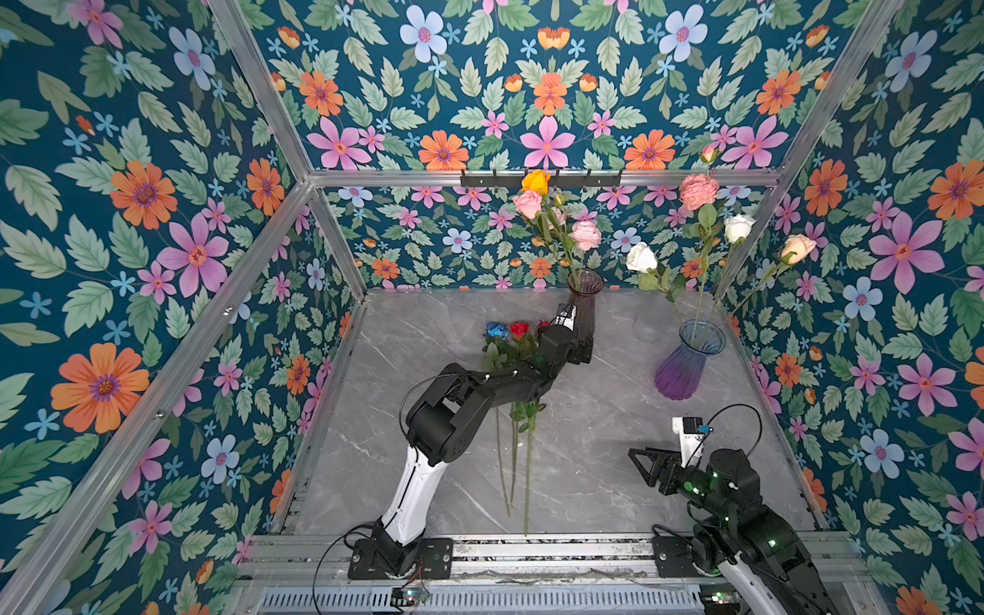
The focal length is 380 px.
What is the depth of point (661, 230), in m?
1.094
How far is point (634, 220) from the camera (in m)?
1.066
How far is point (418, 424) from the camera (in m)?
0.569
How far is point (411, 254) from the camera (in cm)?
115.1
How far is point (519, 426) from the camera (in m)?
0.930
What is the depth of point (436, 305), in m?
1.194
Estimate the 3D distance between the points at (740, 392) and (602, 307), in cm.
44.4
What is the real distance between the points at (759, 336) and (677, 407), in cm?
34.2
